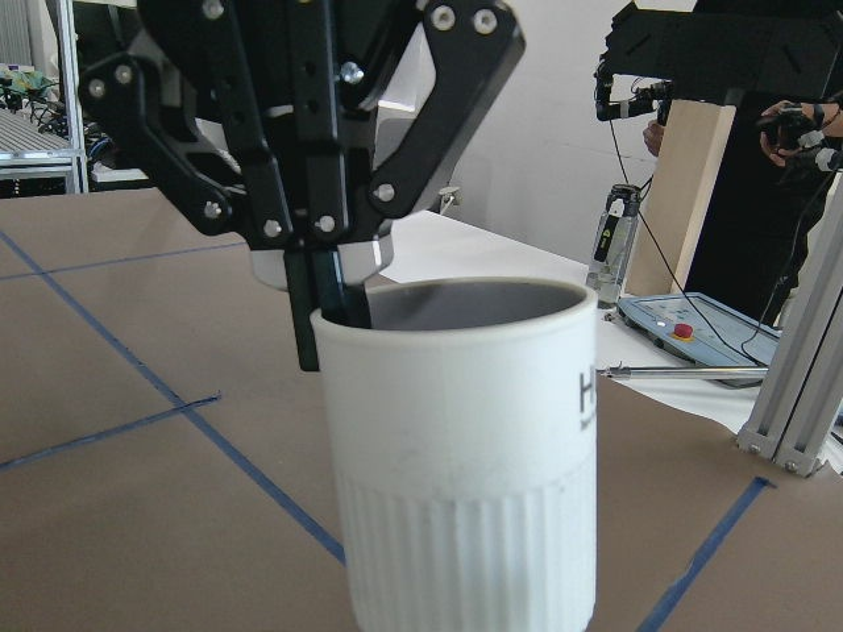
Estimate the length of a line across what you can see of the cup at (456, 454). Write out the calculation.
Real size ≈ 7.6 cm
Endpoints: (332, 454), (596, 454)
Size in pixels = 596 - 332 = 264 px
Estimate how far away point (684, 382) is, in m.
0.936
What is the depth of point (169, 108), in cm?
19.5
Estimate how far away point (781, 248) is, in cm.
142.6
